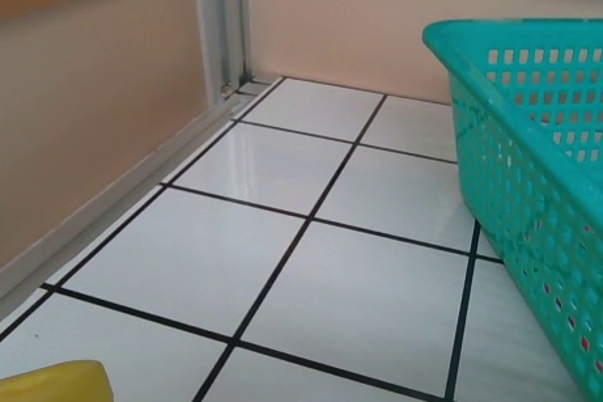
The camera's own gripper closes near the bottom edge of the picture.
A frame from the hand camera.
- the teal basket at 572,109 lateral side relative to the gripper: right
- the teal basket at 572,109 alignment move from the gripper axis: 14.4 cm to the right / 3.1 cm down
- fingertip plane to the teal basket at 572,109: 27.7 cm
